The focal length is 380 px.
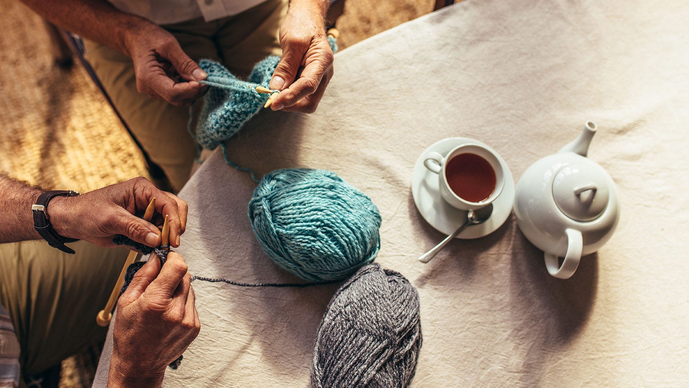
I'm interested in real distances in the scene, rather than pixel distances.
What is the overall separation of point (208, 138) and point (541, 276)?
69 centimetres

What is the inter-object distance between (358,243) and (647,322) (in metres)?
0.56

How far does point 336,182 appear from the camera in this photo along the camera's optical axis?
0.68 metres

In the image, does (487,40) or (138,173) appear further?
(138,173)

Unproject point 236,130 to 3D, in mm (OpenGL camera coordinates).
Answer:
(-202, 118, -709)

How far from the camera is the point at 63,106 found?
1596mm

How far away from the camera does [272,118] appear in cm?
78

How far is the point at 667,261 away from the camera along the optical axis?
2.38ft

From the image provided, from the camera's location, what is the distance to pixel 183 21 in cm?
100

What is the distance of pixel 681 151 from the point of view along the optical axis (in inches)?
31.1

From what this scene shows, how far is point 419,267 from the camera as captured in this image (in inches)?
28.1

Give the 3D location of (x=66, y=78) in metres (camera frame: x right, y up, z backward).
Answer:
(-1.20, 0.50, -1.64)

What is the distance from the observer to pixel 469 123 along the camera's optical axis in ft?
2.61

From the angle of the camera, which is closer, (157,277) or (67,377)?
(157,277)

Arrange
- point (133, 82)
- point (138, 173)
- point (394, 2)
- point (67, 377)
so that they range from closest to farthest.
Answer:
point (133, 82) < point (67, 377) < point (138, 173) < point (394, 2)

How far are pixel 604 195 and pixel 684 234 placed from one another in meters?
0.27

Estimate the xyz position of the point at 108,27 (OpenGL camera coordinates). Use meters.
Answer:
(-0.56, 0.39, -0.89)

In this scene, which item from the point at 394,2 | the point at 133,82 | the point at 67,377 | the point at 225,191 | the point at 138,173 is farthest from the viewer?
the point at 394,2

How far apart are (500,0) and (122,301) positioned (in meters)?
0.97

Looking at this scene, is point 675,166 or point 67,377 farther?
point 67,377

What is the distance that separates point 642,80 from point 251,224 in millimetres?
883

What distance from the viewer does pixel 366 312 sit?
60 cm

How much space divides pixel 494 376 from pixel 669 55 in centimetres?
80
